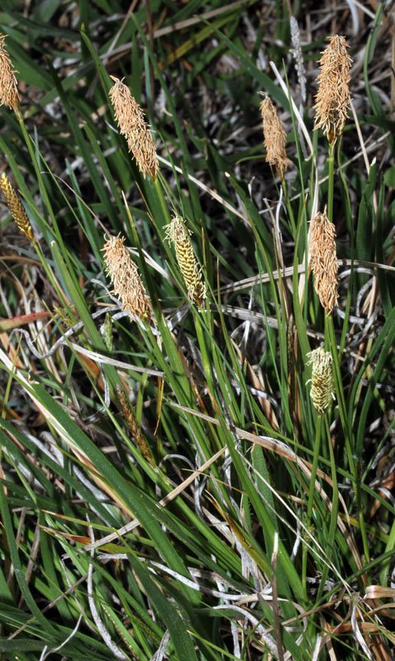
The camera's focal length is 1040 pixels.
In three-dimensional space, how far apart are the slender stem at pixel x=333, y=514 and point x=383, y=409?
roughly 6.2 centimetres

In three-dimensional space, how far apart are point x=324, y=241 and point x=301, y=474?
roughly 6.8 centimetres

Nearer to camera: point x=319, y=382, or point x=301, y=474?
point x=319, y=382

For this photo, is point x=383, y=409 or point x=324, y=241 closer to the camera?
point x=324, y=241

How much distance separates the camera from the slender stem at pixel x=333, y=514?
roughly 22.2 centimetres

